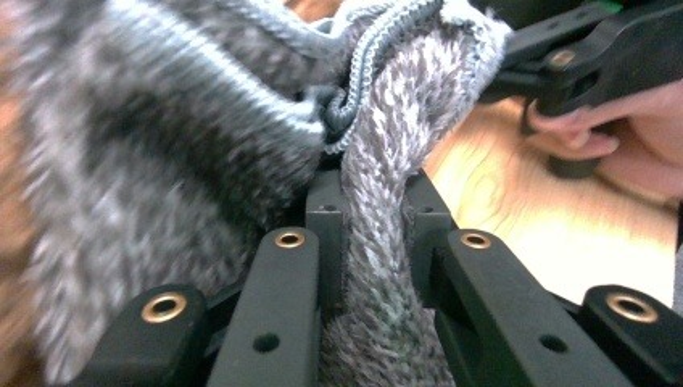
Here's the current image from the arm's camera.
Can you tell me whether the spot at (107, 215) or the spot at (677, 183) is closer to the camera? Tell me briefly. Looks like the spot at (107, 215).
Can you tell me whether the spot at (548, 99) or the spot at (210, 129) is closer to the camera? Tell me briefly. Looks like the spot at (210, 129).
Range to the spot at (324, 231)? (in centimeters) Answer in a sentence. It's about 8.4 cm away.
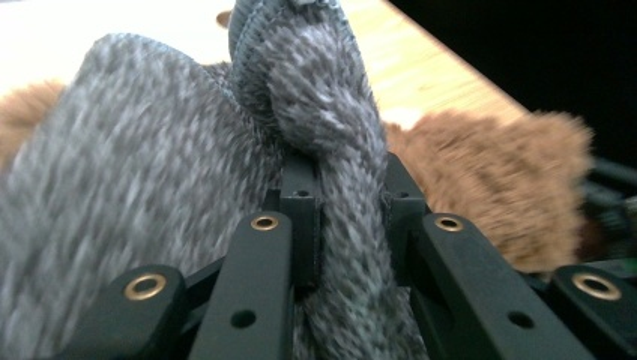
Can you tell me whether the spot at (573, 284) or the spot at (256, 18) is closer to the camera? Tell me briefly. Looks like the spot at (573, 284).
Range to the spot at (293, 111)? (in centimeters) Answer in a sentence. It's about 9.2 cm away.
